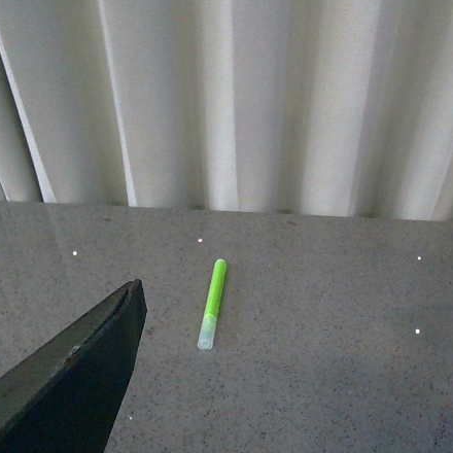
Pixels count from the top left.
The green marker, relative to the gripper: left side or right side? Left.
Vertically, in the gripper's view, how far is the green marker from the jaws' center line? I'd say 10.3 inches down.
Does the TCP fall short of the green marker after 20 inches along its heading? no
